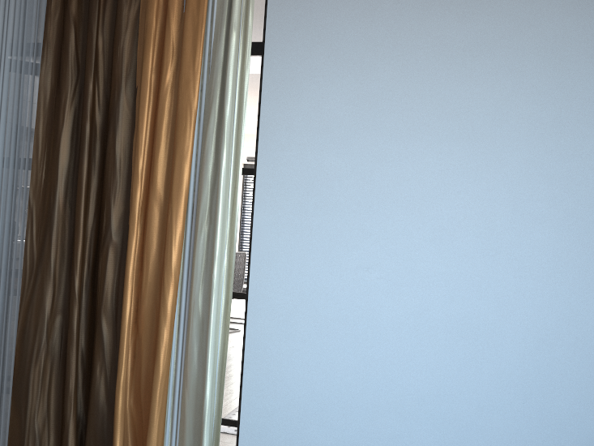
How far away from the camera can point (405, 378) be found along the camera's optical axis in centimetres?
259

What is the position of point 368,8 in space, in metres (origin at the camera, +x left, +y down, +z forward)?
(-0.26, -0.79, 2.64)

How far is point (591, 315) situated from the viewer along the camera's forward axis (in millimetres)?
2462

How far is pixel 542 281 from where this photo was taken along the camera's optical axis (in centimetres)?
250

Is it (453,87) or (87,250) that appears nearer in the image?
(453,87)

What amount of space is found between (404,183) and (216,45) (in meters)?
0.87

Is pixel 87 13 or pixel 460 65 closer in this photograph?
pixel 460 65

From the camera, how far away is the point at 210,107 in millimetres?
2687

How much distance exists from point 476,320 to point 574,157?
646 millimetres

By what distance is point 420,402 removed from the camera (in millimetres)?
2580

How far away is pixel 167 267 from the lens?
2.64 metres

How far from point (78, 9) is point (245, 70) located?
721 mm

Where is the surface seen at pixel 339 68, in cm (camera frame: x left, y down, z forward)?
(-16, -57, 266)

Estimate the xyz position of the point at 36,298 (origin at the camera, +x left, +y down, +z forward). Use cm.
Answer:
(100, 29, 271)

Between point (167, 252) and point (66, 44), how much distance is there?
91cm

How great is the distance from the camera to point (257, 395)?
2.71 metres

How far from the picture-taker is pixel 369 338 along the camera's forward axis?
2.62 m

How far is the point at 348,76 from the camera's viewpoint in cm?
266

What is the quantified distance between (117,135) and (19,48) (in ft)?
2.04

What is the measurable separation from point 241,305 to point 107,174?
761 millimetres
